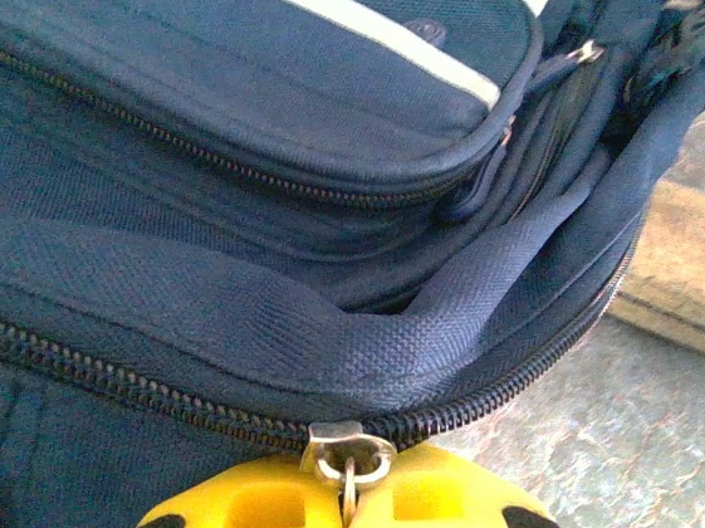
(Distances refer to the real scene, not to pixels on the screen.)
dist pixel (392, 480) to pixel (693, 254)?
Approximately 6.8 inches.

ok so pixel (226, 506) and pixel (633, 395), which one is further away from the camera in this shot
Pixel (633, 395).

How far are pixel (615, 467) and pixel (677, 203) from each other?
Approximately 4.3 inches.

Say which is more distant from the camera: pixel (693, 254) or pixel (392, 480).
Pixel (693, 254).

